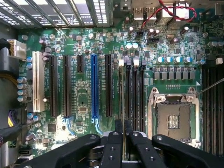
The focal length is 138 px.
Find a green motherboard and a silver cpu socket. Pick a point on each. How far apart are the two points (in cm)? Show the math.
Green motherboard: pixel (80, 46), depth ≈ 20.7 cm
Silver cpu socket: pixel (174, 115), depth ≈ 20.5 cm
Difference in the image plane ≈ 17.5 cm
Depth difference = 20.7 - 20.5 = 0.2 cm
Distance = sqrt(difference in the image plane^2 + depth difference^2) = sqrt(17.5^2 + 0.2^2) = 17.5 cm
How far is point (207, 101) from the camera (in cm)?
20.2
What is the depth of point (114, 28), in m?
0.21
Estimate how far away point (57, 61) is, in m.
0.21
